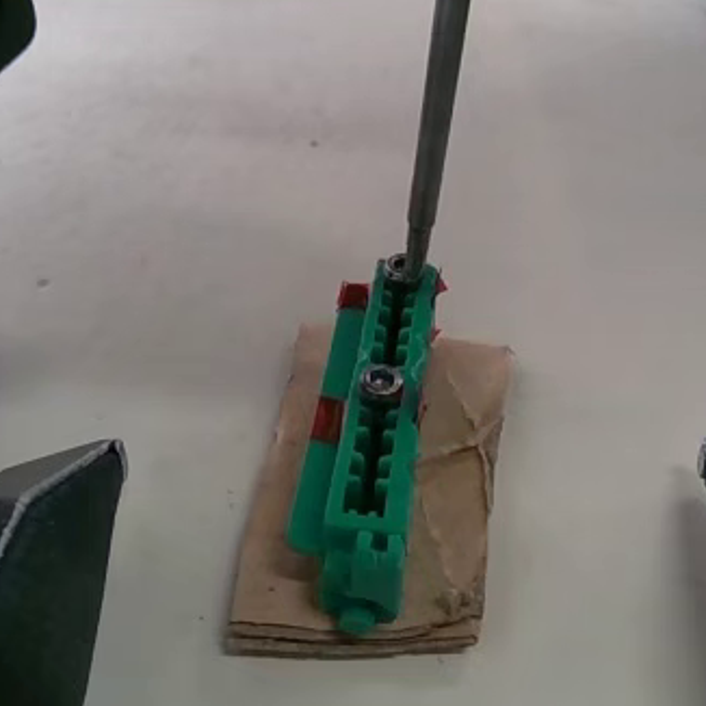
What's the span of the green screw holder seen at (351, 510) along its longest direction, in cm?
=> 4.3 cm.
